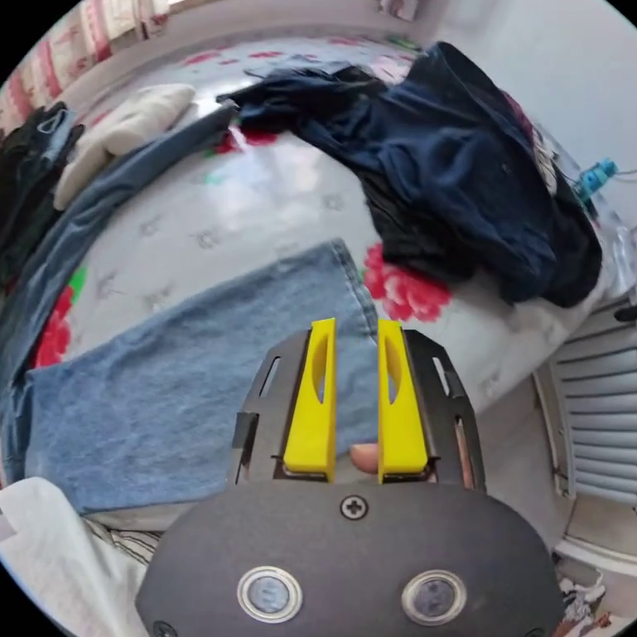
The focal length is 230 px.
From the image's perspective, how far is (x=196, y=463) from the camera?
219 mm

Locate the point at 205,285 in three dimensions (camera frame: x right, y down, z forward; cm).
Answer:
(-14.5, -4.3, 28.5)

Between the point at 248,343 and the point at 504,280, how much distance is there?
0.363 metres

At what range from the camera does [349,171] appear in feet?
1.164

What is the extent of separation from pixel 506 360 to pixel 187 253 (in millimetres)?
488

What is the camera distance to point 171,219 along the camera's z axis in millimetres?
316

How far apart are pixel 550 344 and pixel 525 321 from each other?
8.4 centimetres

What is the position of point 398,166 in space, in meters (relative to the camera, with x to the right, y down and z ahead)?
(0.116, -0.238, 0.307)

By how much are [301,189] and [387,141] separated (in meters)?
0.177

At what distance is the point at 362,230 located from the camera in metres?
0.320

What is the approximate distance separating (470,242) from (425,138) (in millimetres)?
192

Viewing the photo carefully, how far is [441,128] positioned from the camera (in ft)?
0.913

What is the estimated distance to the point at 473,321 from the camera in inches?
11.24

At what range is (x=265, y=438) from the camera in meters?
0.067

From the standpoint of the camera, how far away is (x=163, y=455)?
220 mm

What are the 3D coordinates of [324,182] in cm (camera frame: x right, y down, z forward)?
(0.4, -21.9, 34.5)

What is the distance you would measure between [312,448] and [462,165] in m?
0.369

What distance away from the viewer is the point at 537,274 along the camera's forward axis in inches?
9.07
